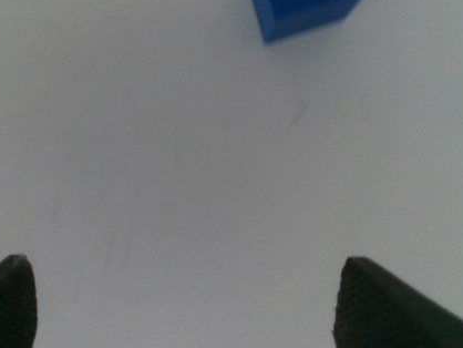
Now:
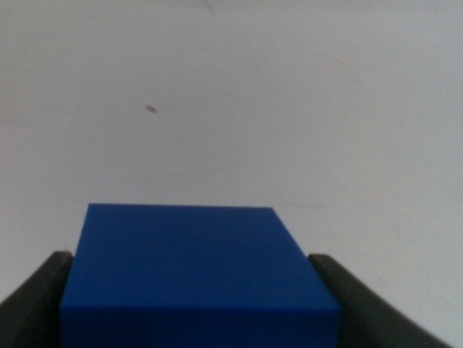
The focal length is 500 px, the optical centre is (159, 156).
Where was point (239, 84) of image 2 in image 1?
[41, 43]
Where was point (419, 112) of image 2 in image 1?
[192, 53]
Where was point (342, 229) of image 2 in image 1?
[139, 159]
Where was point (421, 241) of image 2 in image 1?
[211, 165]
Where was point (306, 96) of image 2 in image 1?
[95, 48]
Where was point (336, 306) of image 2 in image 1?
on the gripper
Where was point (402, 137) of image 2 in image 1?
[181, 76]
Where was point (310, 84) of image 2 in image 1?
[98, 38]
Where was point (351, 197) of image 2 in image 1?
[143, 130]
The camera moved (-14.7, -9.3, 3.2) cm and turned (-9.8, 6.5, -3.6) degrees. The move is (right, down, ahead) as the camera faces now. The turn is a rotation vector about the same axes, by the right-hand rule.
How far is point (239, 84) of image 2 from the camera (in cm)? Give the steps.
Same point in image 1: (41, 43)
Lens distortion: small
Corrected for the turn = (41, 43) rotated by (9.8, -6.5, 3.6) degrees = (-19, -67)
Shift in x = -19 − 239 = -258 px
Pixels from centre = -19 − 159 = -178 px
Depth = (focal length × move right − pixels from centre × move ahead) / shift = (500 × (-14.7) − (-178) × 3.2) / (-258) = (-7350 − (-569.6)) / (-258) = -6780.4 / (-258) = 26.3 cm
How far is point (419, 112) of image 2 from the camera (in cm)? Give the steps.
Same point in image 1: (192, 53)
Lens distortion: small
Corrected for the turn = (192, 53) rotated by (9.8, -6.5, 3.6) degrees = (145, -39)
Shift in x = 145 − 419 = -274 px
Pixels from centre = 145 − 159 = -14 px
Depth = (focal length × move right − pixels from centre × move ahead) / shift = (500 × (-14.7) − (-14) × 3.2) / (-274) = (-7350 − (-44.8)) / (-274) = -7305.2 / (-274) = 26.7 cm
